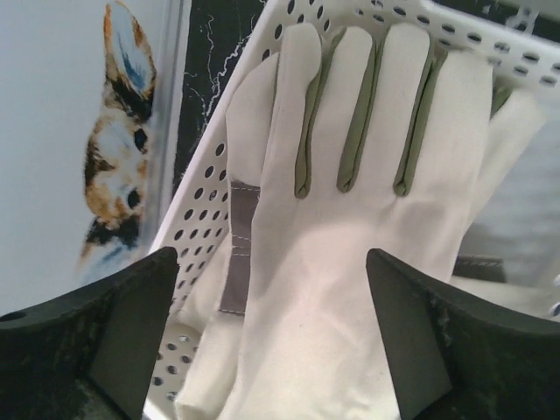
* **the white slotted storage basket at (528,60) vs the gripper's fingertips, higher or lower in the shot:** higher
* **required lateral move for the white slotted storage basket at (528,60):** right
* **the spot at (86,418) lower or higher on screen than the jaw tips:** lower
